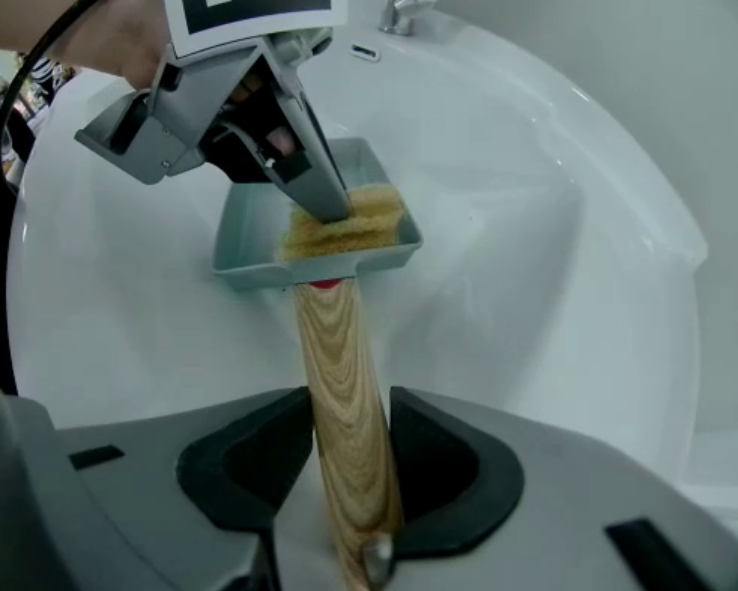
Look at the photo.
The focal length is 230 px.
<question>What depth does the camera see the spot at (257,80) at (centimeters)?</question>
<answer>6.7</answer>
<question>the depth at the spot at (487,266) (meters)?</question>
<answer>0.207</answer>
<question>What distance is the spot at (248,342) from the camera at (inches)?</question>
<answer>6.7</answer>
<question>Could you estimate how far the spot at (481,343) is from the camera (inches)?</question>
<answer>6.6</answer>
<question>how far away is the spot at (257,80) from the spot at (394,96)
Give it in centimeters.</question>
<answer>23.2</answer>
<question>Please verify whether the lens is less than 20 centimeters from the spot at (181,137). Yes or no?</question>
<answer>yes</answer>
